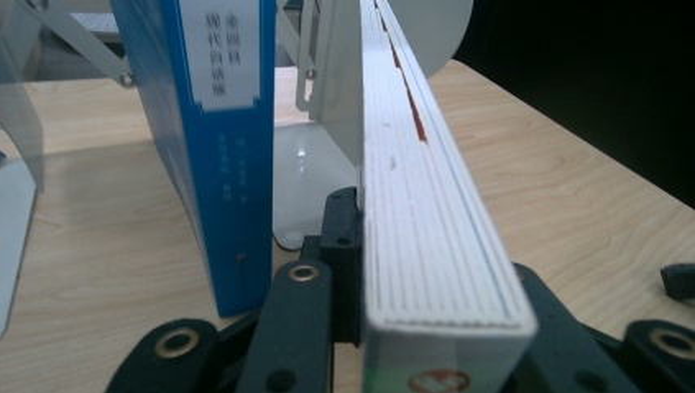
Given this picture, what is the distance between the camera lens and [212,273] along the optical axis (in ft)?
0.51

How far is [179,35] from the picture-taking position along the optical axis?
89 millimetres

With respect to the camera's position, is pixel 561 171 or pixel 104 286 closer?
pixel 104 286

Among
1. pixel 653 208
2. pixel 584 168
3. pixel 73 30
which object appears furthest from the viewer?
pixel 584 168

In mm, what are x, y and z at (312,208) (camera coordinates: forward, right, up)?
(249, -24, -8)

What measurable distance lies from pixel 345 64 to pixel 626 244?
264 mm

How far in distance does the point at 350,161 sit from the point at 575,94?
1.995 feet

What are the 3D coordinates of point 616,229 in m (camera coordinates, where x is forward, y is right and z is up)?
(0.294, 0.224, -0.027)

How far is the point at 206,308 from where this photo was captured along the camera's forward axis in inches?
7.31

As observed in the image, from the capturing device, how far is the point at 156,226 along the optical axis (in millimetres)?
219

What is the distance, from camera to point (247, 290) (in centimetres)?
17.5

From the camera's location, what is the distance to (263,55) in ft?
0.33

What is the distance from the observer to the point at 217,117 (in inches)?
4.22

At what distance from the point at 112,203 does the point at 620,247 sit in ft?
1.21

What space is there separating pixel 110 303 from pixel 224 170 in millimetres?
116

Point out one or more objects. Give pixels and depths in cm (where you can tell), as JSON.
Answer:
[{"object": "blue hardback", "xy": [202, 148], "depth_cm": 11.2}, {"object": "white page block", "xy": [426, 204]}]

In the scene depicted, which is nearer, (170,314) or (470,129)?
(170,314)

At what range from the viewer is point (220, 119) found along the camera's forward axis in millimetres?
108
